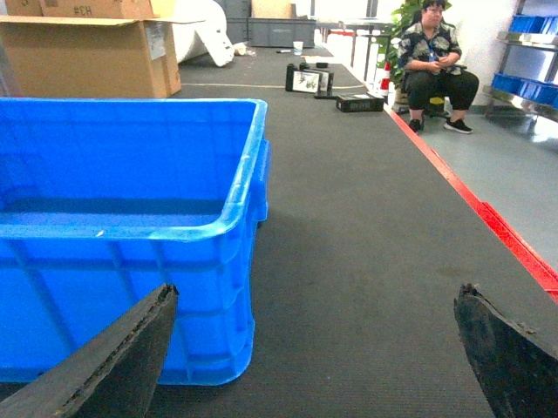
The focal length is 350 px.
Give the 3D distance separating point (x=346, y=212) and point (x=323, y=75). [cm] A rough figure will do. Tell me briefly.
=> The 3D distance between point (x=346, y=212) and point (x=323, y=75) comes to 91 centimeters.
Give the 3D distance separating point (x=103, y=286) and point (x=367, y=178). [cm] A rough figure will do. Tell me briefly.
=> The 3D distance between point (x=103, y=286) and point (x=367, y=178) comes to 55 centimeters.
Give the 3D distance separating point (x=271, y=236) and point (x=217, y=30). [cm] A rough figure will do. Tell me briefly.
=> The 3D distance between point (x=271, y=236) and point (x=217, y=30) comes to 167 centimeters.
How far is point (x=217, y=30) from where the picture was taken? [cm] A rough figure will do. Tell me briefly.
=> Looking through the camera, point (x=217, y=30) is about 180 centimeters away.
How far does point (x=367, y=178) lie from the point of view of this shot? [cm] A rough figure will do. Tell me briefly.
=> The photo places point (x=367, y=178) at a depth of 69 centimeters.
